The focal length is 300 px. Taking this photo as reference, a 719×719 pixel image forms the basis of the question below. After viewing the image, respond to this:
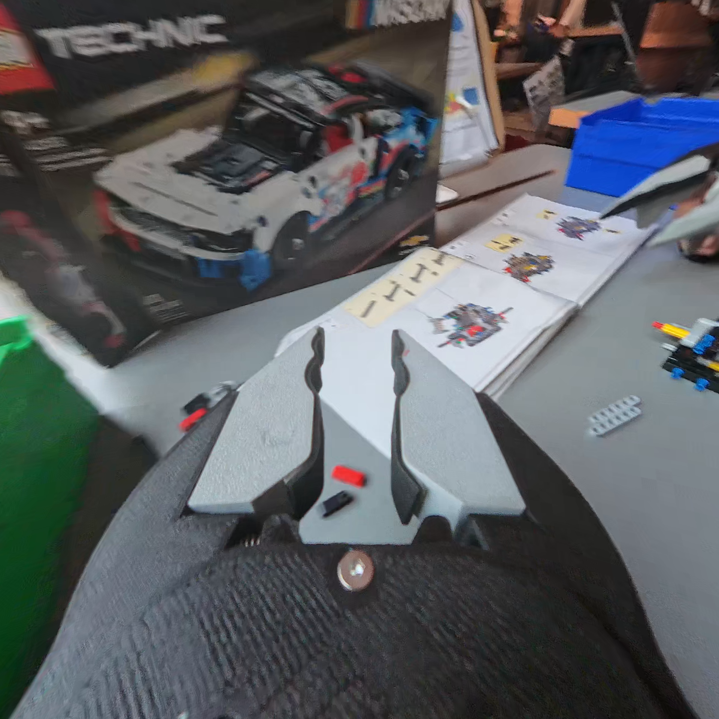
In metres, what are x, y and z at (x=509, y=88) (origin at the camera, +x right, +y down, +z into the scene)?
(0.977, -1.758, 1.960)

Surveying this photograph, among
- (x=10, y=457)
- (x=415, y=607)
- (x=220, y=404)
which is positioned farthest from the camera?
(x=10, y=457)

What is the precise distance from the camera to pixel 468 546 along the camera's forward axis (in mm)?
64

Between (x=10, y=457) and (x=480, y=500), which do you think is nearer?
(x=480, y=500)

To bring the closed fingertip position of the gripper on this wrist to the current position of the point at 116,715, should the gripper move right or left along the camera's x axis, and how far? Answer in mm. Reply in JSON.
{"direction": "left", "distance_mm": 29}

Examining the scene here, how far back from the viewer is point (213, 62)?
238 mm

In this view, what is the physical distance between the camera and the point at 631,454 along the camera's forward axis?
218 millimetres

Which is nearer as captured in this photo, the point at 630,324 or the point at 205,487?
the point at 205,487

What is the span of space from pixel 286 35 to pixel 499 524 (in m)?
0.360

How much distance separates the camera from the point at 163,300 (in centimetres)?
34.0

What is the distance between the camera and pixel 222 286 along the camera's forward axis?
358 millimetres

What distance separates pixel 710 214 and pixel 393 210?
0.304 m

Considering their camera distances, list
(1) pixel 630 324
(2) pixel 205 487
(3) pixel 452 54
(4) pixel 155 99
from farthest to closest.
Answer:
(3) pixel 452 54 → (1) pixel 630 324 → (4) pixel 155 99 → (2) pixel 205 487

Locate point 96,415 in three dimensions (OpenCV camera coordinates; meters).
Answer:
(-0.234, 0.050, 0.269)

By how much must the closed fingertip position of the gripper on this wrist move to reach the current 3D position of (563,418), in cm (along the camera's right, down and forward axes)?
(16.4, 6.2, 8.9)

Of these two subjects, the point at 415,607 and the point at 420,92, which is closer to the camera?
the point at 415,607

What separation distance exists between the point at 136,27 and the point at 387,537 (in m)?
0.389

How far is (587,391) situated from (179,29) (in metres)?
0.423

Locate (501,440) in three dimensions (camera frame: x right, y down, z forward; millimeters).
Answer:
(37, 21, 78)

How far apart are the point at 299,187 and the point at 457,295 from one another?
8.30 inches

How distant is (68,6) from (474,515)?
1.185ft

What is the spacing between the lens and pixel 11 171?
22.5 cm

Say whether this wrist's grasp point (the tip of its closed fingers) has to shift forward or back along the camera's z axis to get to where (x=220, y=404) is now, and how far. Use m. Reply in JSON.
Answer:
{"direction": "back", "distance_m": 0.063}

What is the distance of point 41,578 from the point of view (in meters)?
0.174

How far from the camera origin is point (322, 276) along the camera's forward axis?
0.399 metres

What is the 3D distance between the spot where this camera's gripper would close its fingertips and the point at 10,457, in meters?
0.215

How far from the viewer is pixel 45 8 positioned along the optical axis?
7.56 inches
